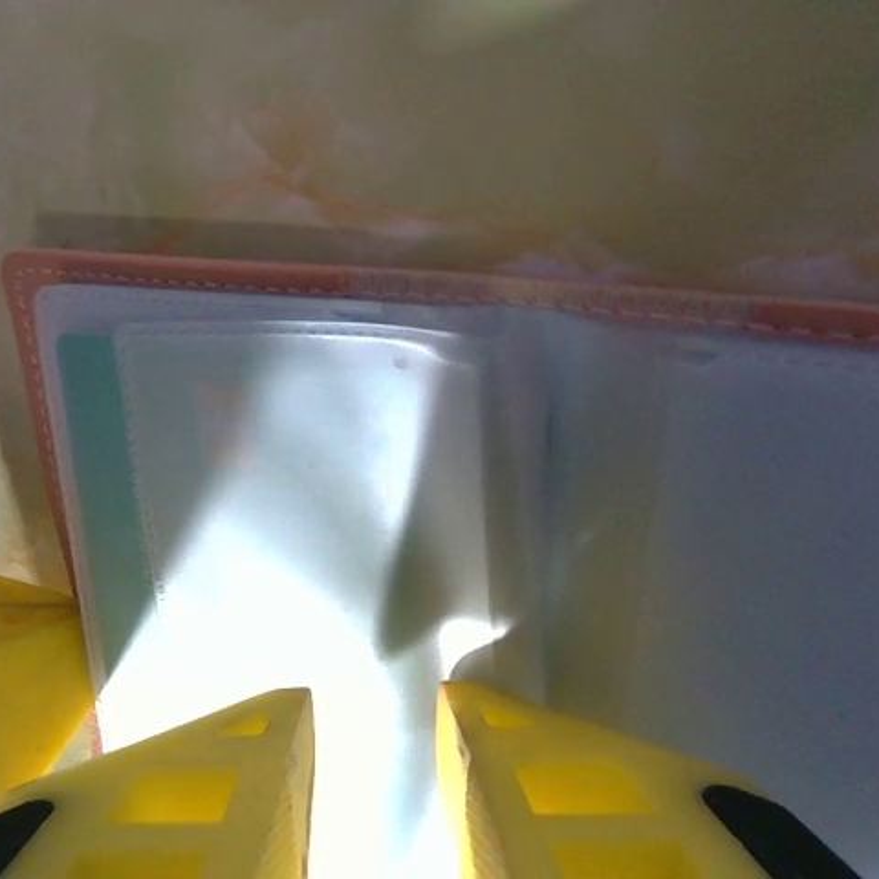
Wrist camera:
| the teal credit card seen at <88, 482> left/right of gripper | Left |
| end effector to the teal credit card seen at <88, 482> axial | 2.9 centimetres |
